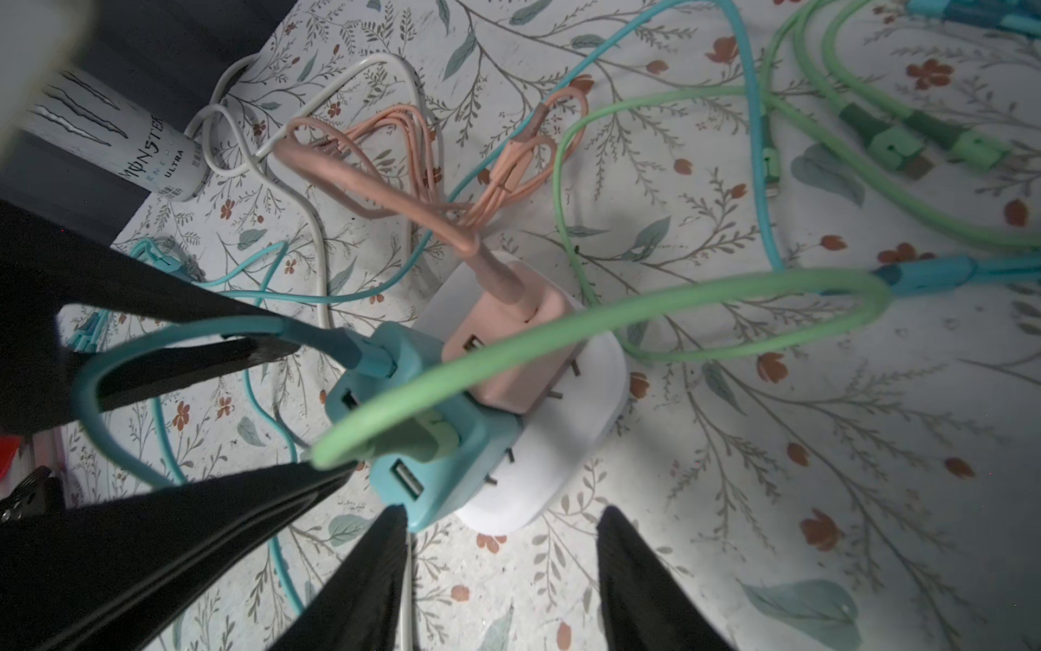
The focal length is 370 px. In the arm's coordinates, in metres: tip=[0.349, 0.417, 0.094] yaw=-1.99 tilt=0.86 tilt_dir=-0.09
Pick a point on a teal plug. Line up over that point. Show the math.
Teal plug: at (435, 457)
Where the gripper would land: (545, 501)
Offset right in the picture: about -0.015 m
Offset up in the picture: about 0.015 m
Picture right, in the arm's axes = (cos(yaw), sin(yaw)) = (cos(-1.99), sin(-1.99)) = (-0.407, -0.913)
Picture up, in the arm's axes = (-sin(yaw), cos(yaw)) = (0.913, -0.407)
Move = offset right * picture right + offset up * picture up = -0.015 * (-0.407, -0.913) + 0.015 * (0.913, -0.407) = (0.020, 0.008) m
New position = tip + move = (0.349, 0.417) + (0.020, 0.008) = (0.369, 0.425) m
Distance to move = sqrt(0.020^2 + 0.008^2) = 0.022 m
Lined up before the move (within 0.02 m)? 0.022 >= 0.02, so no
